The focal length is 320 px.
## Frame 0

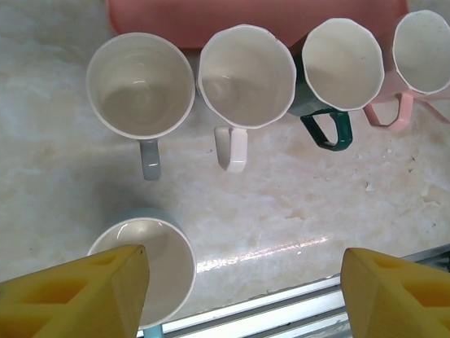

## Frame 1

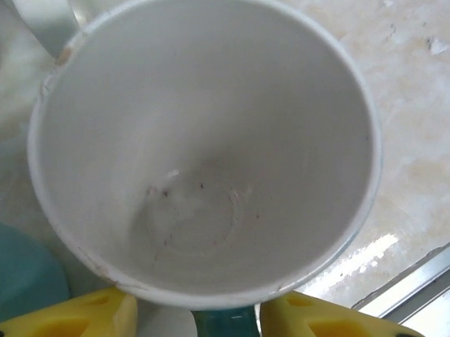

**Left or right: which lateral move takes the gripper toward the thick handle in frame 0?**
Right

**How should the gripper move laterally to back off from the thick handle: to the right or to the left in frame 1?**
Right

